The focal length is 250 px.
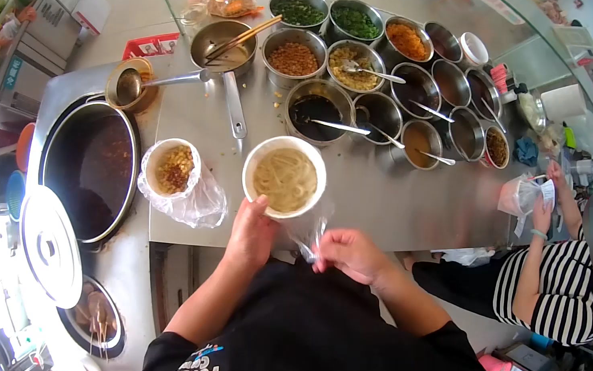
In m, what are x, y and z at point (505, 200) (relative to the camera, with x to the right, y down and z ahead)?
(0.726, 0.031, 0.631)

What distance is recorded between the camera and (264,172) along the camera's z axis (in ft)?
1.373

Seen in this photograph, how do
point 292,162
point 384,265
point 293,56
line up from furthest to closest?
point 293,56
point 292,162
point 384,265

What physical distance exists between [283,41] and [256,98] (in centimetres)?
18.6

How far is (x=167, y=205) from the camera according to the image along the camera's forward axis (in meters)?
0.441

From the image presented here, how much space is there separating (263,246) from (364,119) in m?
0.412

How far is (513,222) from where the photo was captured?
26.62 inches

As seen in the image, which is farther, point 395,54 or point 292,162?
point 395,54

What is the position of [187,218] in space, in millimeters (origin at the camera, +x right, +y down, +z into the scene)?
(-225, 65, 475)

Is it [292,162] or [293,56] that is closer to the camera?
[292,162]

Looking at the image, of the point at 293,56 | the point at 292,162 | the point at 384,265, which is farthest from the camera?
the point at 293,56

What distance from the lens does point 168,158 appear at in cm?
48.2

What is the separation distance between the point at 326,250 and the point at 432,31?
2.428 ft

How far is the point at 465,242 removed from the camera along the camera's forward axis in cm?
84.3

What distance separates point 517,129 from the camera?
2.398 ft

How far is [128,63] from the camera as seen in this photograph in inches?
19.98

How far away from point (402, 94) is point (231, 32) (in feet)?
1.645

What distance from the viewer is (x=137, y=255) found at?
542mm

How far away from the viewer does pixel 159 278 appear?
2.466 ft

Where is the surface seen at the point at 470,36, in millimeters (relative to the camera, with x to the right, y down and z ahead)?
(576, -512, 557)

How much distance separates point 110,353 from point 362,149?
1.053m

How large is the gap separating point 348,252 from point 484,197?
2.689ft
